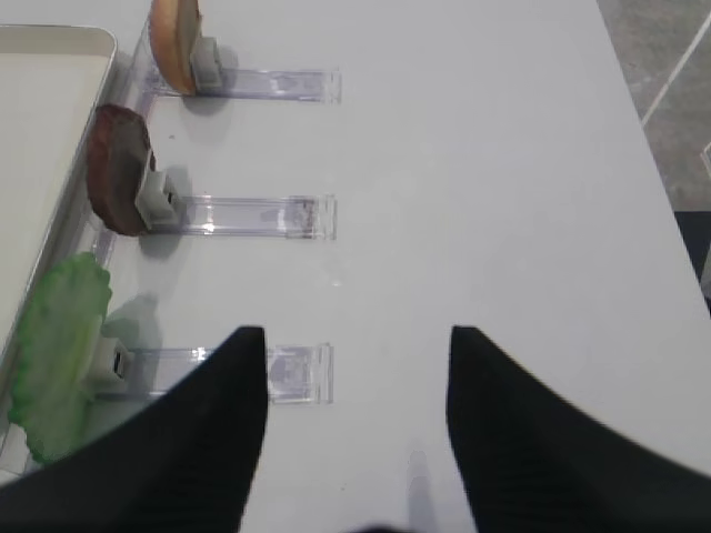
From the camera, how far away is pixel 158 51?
0.427m

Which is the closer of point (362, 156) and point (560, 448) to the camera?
point (560, 448)

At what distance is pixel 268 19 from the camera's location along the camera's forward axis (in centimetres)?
55.3

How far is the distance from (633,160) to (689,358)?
0.178 metres

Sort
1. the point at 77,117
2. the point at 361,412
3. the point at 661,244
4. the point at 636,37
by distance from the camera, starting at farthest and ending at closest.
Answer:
the point at 636,37 → the point at 77,117 → the point at 661,244 → the point at 361,412

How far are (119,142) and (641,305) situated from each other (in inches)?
14.88

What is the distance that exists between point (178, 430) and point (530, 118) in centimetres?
47.5

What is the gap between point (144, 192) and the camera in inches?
15.02

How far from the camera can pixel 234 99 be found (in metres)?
0.491

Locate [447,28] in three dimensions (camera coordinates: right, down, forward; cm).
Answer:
(9.0, -22.5, 55.6)

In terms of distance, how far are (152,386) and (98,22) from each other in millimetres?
388

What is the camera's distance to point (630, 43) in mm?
1831

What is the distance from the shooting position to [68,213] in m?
0.409

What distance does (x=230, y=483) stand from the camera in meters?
0.093

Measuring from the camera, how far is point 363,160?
45.9cm

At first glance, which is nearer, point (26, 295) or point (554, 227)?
point (26, 295)

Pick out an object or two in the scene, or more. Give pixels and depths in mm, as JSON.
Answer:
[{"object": "spare lettuce leaf", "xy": [58, 349], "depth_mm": 284}]

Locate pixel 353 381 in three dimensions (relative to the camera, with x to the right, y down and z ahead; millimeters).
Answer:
(-3, 87, 358)
